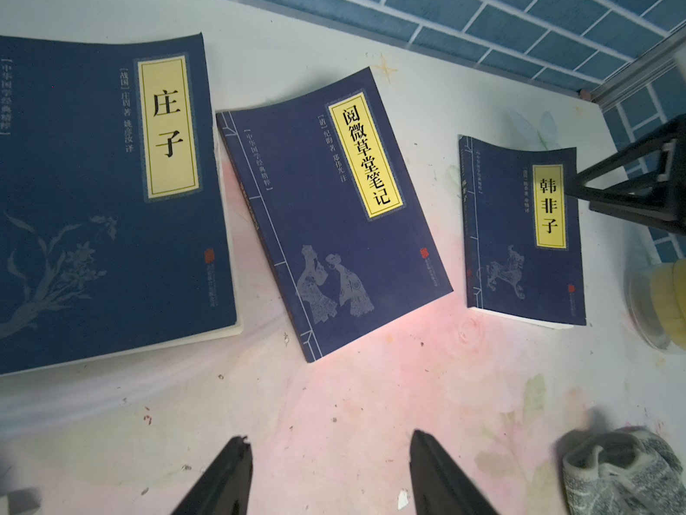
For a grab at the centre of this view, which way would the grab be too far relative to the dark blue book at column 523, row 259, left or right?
left
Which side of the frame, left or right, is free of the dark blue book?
left
